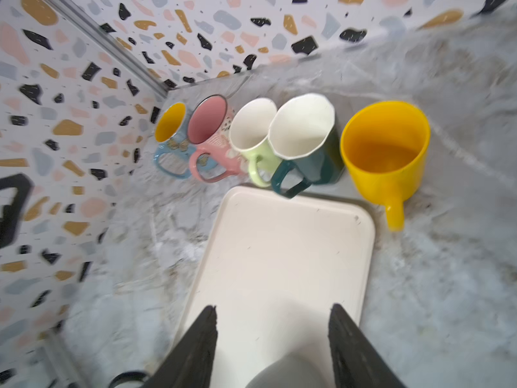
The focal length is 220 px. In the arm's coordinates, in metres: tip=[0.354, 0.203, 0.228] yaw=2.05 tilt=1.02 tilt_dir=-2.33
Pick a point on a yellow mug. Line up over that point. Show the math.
Yellow mug: at (386, 134)
Spot straight below the gripper: (355, 311)
Offset right in the image ≈ 0.078 m
Offset up in the image ≈ 0.176 m
Image right, in the arm's axes = (cos(yaw), sin(yaw)) = (cos(2.05), sin(2.05)) = (-0.461, 0.887)
Image up, in the arm's axes = (-sin(yaw), cos(yaw)) = (-0.887, -0.461)
Move = offset right × image right + offset up × image up = 0.078 × (-0.461, 0.887) + 0.176 × (-0.887, -0.461) = (-0.192, -0.012) m
Target = tip + move = (0.354, 0.203) + (-0.192, -0.012) = (0.162, 0.191) m
Length of the move = √((-0.192)² + (-0.012)²) = 0.192 m
Lined up before the move (within 0.02 m)? 0.192 ≥ 0.02, so no
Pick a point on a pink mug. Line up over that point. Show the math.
Pink mug: at (214, 113)
Spot straight below the gripper: (355, 311)
Offset right in the image ≈ -0.168 m
Offset up in the image ≈ 0.290 m
Image right, in the arm's axes = (cos(yaw), sin(yaw)) = (cos(2.05), sin(2.05)) = (-0.461, 0.887)
Image up, in the arm's axes = (-sin(yaw), cos(yaw)) = (-0.887, -0.461)
Move = offset right × image right + offset up × image up = -0.168 × (-0.461, 0.887) + 0.290 × (-0.887, -0.461) = (-0.180, -0.283) m
Target = tip + move = (0.354, 0.203) + (-0.180, -0.283) = (0.174, -0.080) m
Length of the move = √((-0.180)² + (-0.283)²) = 0.335 m
Lined up before the move (within 0.02 m)? 0.335 ≥ 0.02, so no
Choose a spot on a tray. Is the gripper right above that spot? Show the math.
Tray: at (285, 263)
Spot straight below the gripper: (355, 311)
Offset right in the image ≈ -0.089 m
Offset up in the image ≈ 0.061 m
Image right, in the arm's axes = (cos(yaw), sin(yaw)) = (cos(2.05), sin(2.05)) = (-0.461, 0.887)
Image up, in the arm's axes = (-sin(yaw), cos(yaw)) = (-0.887, -0.461)
Move = offset right × image right + offset up × image up = -0.089 × (-0.461, 0.887) + 0.061 × (-0.887, -0.461) = (-0.013, -0.107) m
Target = tip + move = (0.354, 0.203) + (-0.013, -0.107) = (0.341, 0.096) m
Length of the move = √((-0.013)² + (-0.107)²) = 0.108 m
Lined up (within 0.02 m)? 0.108 ≥ 0.02, so no
